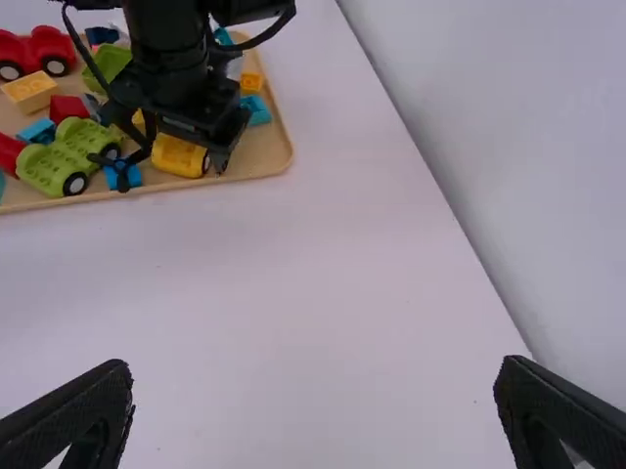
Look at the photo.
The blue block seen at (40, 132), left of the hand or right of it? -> left
